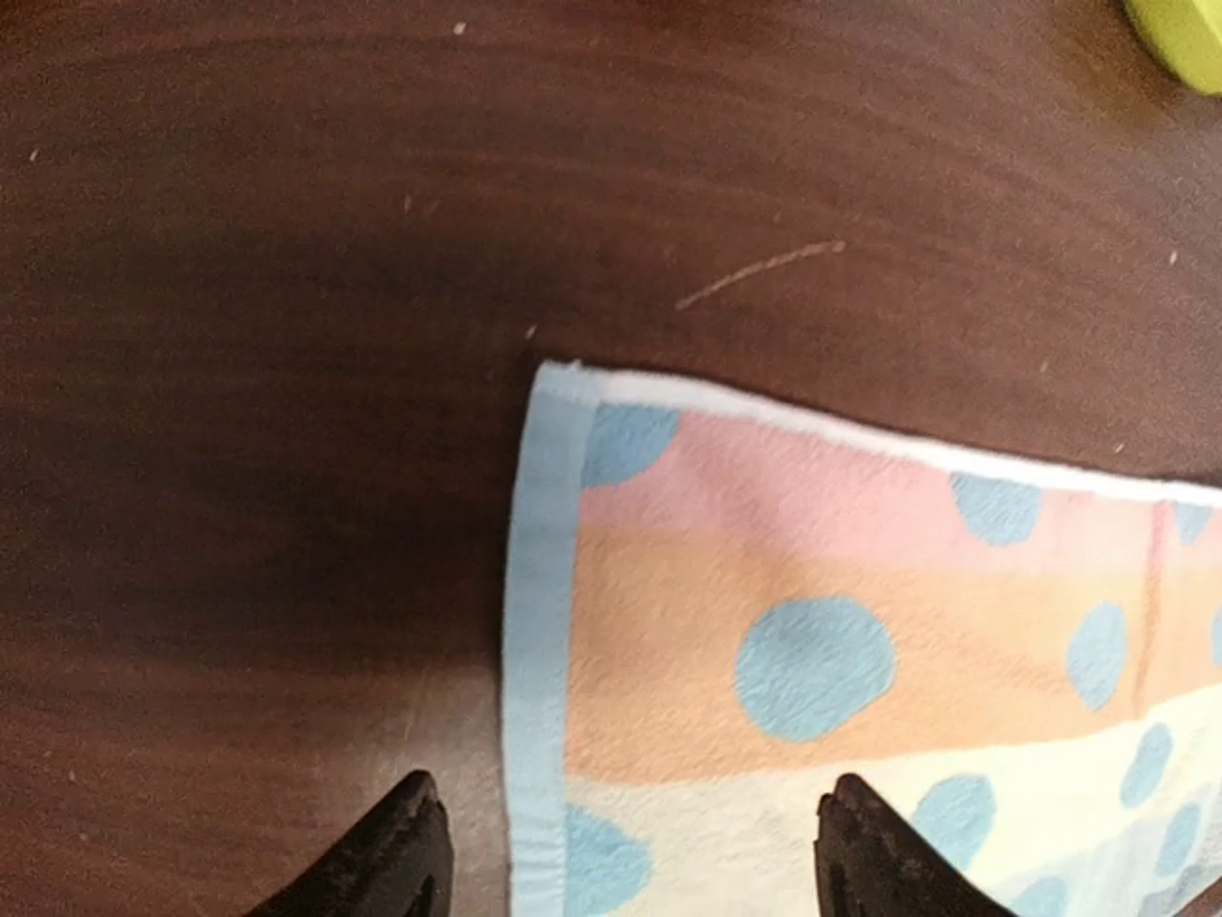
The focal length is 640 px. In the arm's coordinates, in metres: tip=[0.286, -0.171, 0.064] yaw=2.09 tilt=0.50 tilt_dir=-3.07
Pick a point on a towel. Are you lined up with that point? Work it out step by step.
Towel: pixel (766, 597)
Where the gripper would land: (577, 700)
Gap right in the image ≈ 0.050 m
Gap up in the image ≈ 0.023 m
Image right, in the arm's axes = (cos(yaw), sin(yaw)) = (cos(2.09), sin(2.09)) = (-0.496, 0.868)
Image up, in the arm's axes = (-sin(yaw), cos(yaw)) = (-0.868, -0.496)
Move = gap right · image right + gap up · image up = 0.050 · (-0.496, 0.868) + 0.023 · (-0.868, -0.496) = (-0.045, 0.032) m
Goal = tip + move = (0.286, -0.171) + (-0.045, 0.032) = (0.241, -0.139) m
Length of the move = √((-0.045)² + 0.032²) = 0.055 m
Lined up (within 0.02 m)? 0.055 ≥ 0.02, so no
